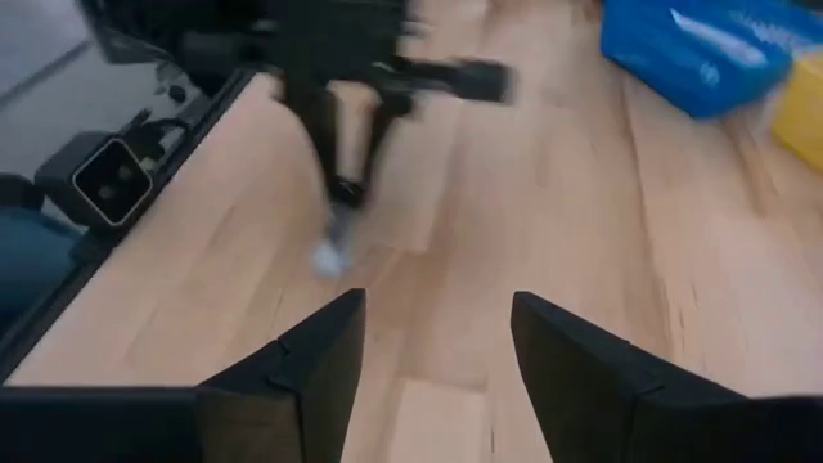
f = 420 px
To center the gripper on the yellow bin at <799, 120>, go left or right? right
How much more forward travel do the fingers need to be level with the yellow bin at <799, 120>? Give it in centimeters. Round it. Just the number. 22
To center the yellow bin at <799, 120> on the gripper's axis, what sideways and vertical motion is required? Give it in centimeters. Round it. right: 28, up: 3
